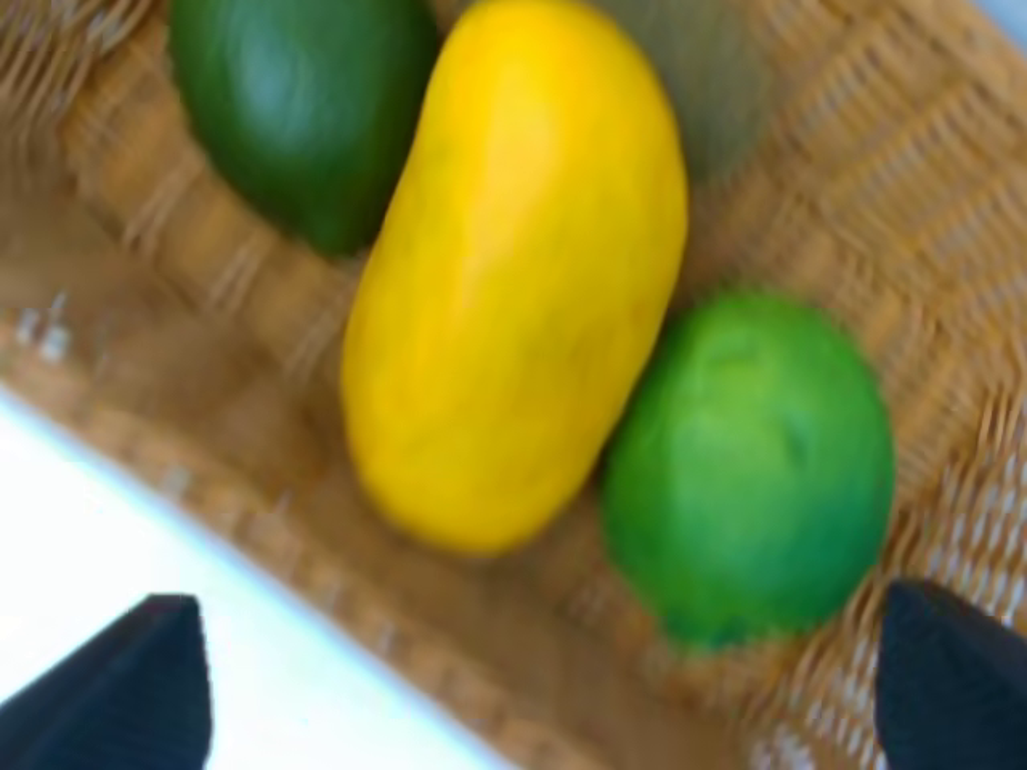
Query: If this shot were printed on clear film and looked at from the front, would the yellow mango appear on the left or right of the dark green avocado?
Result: Right.
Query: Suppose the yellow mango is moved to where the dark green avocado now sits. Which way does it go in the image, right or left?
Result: Left.
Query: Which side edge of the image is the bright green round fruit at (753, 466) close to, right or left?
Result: Right.
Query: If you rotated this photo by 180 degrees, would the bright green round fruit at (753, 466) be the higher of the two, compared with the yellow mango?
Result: Yes.
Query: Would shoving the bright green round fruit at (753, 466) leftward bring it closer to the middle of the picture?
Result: Yes.
